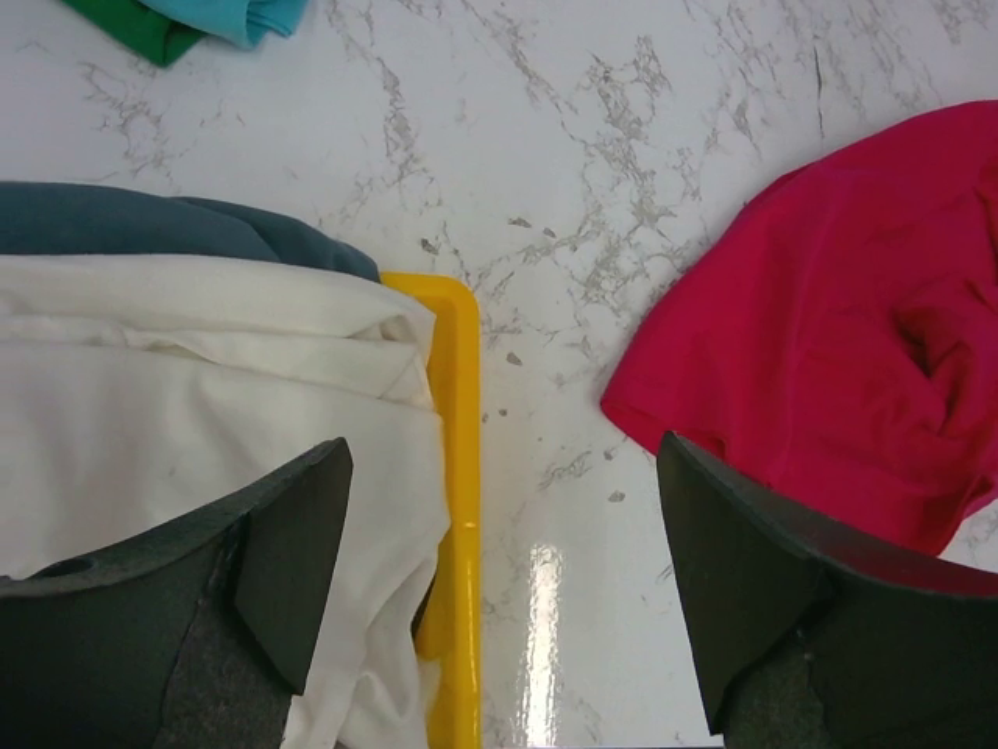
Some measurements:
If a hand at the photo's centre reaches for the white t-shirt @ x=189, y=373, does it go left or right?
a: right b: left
b
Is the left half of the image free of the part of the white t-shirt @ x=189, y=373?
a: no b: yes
a
